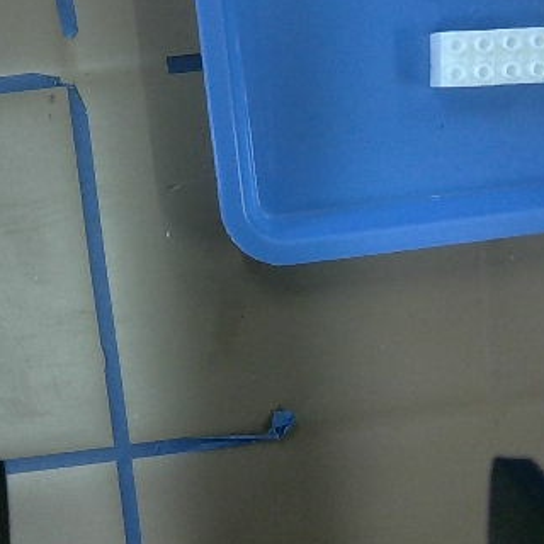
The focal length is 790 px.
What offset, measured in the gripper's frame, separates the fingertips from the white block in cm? 15.8cm right, then 9.8cm up, then 30.9cm forward
